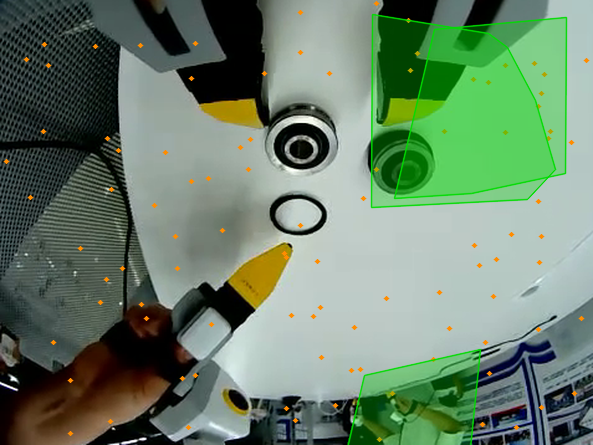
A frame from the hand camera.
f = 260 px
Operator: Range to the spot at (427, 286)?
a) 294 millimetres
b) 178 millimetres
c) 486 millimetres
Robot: a) 294 millimetres
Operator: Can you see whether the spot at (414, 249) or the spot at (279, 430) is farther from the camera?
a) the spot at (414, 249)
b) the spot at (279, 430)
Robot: b) the spot at (279, 430)
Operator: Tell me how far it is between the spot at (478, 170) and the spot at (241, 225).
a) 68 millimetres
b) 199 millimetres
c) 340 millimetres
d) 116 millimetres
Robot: b) 199 millimetres
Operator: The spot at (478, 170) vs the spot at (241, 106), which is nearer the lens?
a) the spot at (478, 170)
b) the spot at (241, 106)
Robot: b) the spot at (241, 106)
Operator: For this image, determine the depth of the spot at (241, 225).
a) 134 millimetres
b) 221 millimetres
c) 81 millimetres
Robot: b) 221 millimetres
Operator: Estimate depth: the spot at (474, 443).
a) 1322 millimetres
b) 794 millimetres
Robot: a) 1322 millimetres
